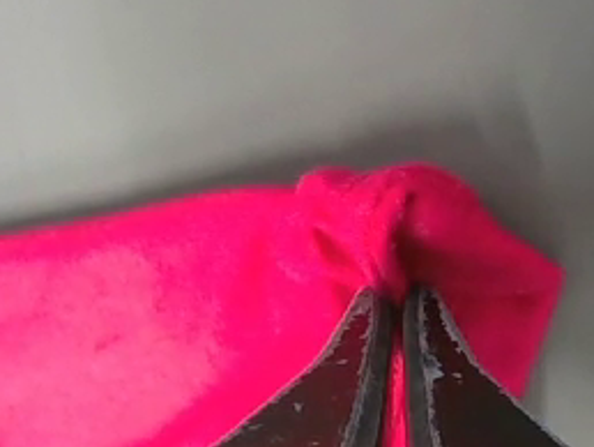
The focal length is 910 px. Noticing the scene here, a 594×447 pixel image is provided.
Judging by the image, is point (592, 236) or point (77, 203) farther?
point (77, 203)

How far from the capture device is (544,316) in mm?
136

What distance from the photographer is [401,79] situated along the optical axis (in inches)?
5.38

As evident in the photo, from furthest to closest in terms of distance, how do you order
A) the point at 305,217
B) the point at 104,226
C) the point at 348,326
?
the point at 104,226
the point at 305,217
the point at 348,326

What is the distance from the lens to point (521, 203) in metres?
0.134

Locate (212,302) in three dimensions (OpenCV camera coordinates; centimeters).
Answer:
(-1.5, 1.4, 16.9)

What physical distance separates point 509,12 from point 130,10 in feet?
0.224

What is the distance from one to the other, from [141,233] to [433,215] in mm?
62

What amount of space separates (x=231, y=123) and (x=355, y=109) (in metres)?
0.024

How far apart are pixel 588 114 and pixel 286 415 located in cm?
6.2

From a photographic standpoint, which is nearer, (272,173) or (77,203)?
(272,173)

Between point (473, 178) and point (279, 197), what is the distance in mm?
35

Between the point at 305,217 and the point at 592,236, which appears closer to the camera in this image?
the point at 592,236

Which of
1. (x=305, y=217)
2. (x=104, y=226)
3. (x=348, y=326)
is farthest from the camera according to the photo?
(x=104, y=226)

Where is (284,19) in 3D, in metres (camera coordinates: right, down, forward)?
(-0.002, -0.032, 0.143)

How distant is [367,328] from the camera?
0.398ft

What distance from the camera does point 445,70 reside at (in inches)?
5.21

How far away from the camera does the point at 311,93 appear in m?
0.146

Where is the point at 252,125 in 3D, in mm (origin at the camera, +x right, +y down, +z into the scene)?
(-7, -17, 154)

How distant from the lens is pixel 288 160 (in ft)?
0.502

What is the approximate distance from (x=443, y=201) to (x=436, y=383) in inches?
1.58

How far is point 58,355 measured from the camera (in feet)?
0.638

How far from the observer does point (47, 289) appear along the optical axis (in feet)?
0.619
